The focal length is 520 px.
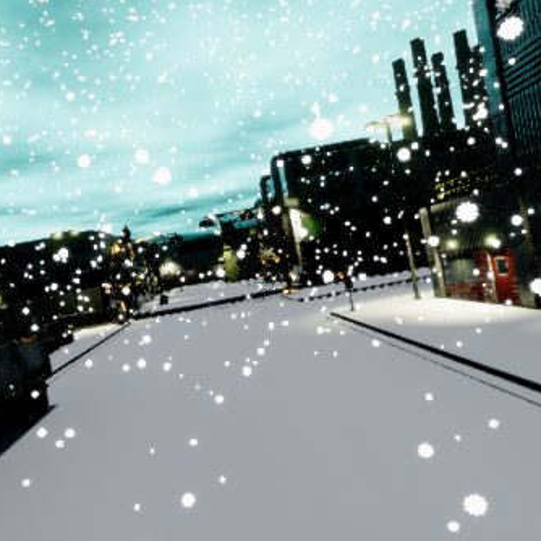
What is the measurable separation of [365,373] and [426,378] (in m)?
2.10

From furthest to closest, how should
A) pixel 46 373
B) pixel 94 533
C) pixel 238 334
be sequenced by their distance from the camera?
pixel 238 334 → pixel 46 373 → pixel 94 533

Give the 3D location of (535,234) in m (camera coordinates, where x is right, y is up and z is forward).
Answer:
(9.61, 1.28, 20.10)

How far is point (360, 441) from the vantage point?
34.4 feet

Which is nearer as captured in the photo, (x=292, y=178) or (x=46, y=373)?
(x=46, y=373)

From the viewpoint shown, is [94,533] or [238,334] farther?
[238,334]

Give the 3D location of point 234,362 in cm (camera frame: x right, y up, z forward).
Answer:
(-159, -384, 2133)

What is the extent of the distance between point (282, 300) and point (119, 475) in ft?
124

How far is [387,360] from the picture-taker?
676 inches

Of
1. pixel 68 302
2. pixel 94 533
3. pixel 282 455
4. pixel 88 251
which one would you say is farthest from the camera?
pixel 88 251

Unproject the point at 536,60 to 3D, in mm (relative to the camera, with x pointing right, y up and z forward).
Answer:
(8778, 6953, 18419)

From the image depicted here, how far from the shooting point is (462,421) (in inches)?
422

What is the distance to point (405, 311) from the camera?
25.6 metres

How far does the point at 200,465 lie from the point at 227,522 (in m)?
2.64

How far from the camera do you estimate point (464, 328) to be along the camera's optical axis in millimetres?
19162

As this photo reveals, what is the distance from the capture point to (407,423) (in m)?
11.1

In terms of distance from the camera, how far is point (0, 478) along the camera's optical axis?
37.5 feet

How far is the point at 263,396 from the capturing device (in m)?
15.2

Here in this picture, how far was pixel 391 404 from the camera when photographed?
495 inches

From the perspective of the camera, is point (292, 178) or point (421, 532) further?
point (292, 178)

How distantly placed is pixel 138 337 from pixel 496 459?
1242 inches

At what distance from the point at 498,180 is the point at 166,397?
7790 cm

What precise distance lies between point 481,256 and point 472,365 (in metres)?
10.9
